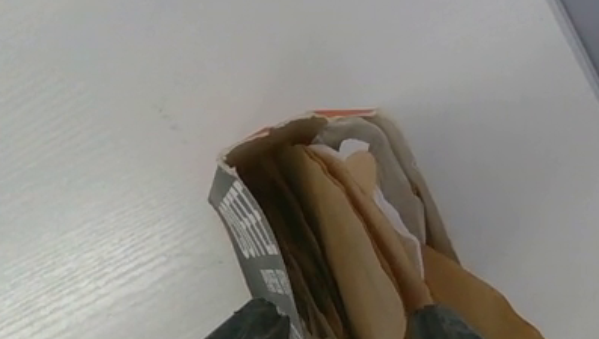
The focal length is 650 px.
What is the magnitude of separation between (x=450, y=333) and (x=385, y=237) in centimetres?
6.6

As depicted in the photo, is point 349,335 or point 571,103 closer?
point 349,335

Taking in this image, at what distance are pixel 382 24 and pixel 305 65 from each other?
0.047m

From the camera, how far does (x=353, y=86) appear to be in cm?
34.8

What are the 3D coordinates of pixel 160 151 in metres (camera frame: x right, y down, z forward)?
(-0.068, -0.008, 0.333)

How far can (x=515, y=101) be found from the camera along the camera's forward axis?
0.356 meters

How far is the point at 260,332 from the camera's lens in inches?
4.77

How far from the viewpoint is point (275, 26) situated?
34.7cm

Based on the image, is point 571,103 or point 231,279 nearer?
point 231,279

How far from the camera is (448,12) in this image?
35.8 cm

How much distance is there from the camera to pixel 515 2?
36.3 centimetres

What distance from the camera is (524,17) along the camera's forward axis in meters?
0.362

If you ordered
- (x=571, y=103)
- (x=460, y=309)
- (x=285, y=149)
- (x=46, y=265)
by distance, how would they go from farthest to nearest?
(x=571, y=103)
(x=46, y=265)
(x=285, y=149)
(x=460, y=309)

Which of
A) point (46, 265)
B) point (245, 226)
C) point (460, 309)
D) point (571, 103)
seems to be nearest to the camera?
point (460, 309)

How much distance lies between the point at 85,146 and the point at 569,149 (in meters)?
0.257

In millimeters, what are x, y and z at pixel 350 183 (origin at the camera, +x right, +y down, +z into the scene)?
(15, 4, 190)

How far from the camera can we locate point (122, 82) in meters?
0.335

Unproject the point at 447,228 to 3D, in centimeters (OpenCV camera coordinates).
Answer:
(8.0, 3.2, 34.5)

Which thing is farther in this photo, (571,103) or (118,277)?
(571,103)

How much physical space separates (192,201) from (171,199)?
0.034ft

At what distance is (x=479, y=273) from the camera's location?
344 millimetres

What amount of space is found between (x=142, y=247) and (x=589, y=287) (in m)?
0.243

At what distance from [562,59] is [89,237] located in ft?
0.885
